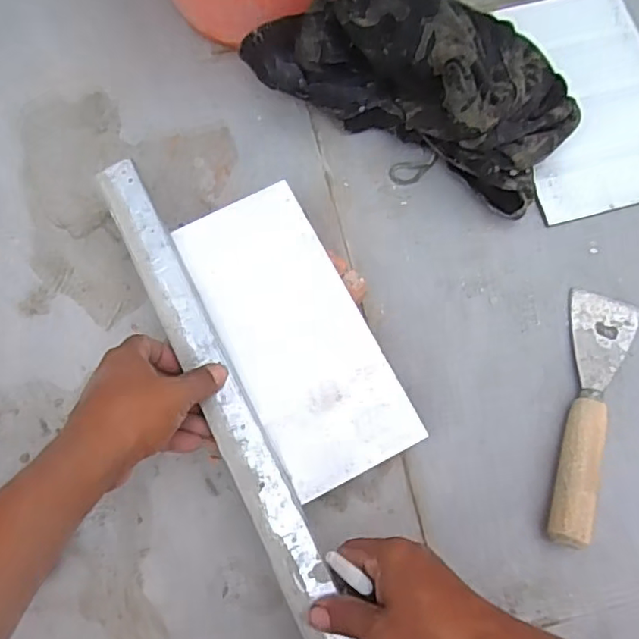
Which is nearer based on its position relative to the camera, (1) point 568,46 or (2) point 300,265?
(2) point 300,265

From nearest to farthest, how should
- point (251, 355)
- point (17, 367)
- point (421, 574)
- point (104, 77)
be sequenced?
point (421, 574)
point (251, 355)
point (17, 367)
point (104, 77)

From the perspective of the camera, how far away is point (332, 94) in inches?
21.20

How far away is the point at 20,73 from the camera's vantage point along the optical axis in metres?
0.584

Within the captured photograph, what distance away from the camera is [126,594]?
480 millimetres

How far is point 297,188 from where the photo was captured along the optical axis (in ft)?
1.876

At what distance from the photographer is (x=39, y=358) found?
52.5cm

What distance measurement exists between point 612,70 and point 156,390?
1.815ft

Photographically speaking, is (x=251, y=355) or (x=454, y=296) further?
(x=454, y=296)

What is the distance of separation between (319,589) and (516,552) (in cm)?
18.7

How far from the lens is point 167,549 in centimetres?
49.0

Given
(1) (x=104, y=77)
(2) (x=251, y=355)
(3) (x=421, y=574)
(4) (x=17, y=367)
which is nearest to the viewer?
(3) (x=421, y=574)

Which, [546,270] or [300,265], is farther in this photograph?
[546,270]

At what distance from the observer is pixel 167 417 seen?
1.227 ft

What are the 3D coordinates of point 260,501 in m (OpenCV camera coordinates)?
(-0.043, 0.132, 0.430)

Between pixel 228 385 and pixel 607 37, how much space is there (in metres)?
0.536

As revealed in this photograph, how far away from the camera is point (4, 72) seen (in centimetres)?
58.7

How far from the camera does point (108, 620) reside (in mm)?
475

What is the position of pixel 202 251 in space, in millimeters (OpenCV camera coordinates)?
(-99, -58, 492)

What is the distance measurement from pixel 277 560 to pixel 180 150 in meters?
0.395

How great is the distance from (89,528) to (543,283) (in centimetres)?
46.2

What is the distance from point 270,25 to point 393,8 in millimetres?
127

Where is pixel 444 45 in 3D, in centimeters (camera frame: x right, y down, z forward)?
(10.0, -22.0, 46.7)
